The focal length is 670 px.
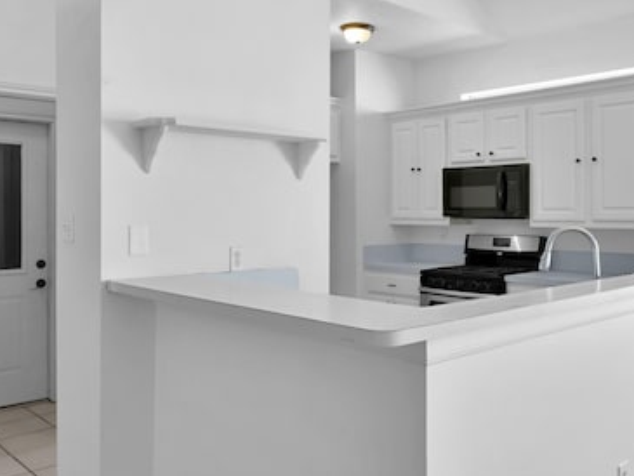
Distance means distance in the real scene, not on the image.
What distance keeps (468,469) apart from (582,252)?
3.29 m

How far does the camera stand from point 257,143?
10.5ft

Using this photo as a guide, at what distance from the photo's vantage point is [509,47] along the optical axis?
200 inches

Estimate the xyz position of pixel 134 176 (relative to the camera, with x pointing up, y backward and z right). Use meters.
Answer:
(0.25, -2.81, -0.73)

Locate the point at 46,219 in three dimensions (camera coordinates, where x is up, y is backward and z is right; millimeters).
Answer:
(136, -5019, -1903)

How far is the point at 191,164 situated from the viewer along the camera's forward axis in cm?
297

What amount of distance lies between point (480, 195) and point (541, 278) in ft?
2.70

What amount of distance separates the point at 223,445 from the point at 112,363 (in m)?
0.63

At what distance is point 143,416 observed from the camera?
2.78m

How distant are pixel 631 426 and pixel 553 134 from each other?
2.55 m

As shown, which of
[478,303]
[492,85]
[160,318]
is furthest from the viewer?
[492,85]

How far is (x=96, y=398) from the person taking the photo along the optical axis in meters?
2.73

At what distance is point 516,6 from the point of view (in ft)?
14.9

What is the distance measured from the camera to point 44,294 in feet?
16.5

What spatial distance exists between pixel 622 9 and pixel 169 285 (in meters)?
3.56

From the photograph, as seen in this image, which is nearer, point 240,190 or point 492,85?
point 240,190

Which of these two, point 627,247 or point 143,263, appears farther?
point 627,247

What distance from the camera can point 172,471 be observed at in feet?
8.75

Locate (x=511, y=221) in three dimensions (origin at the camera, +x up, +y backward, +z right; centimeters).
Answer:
(12, -495, 148)

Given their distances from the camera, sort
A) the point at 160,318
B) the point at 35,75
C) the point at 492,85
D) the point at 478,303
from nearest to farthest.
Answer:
the point at 478,303 < the point at 160,318 < the point at 35,75 < the point at 492,85

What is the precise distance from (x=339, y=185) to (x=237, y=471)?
11.7 ft

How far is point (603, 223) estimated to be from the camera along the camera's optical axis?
413cm
